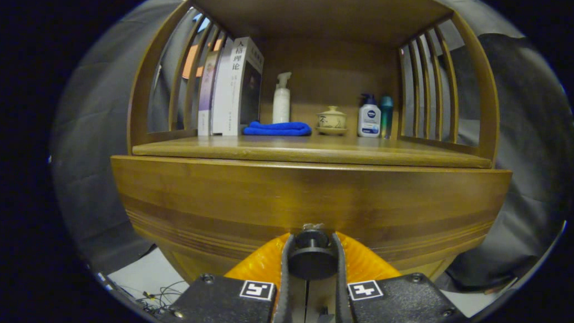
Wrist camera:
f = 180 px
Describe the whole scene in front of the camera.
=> A wooden shelf unit with slatted sides holds a few thick books, a folded blue cloth, a small lidded pot and several bottles. Below it, a gripper with orange fingers and black-and-white square markers reaches in from the bottom of the view. Grey sheeting hangs around the sides, and some thin cables lie on the floor at the lower left.
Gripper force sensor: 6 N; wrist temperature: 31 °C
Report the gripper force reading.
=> 6 N
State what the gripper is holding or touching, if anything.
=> Nothing that can be seen
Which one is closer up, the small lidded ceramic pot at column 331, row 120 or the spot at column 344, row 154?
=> The spot at column 344, row 154 is closest.
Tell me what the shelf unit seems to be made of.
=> Wood
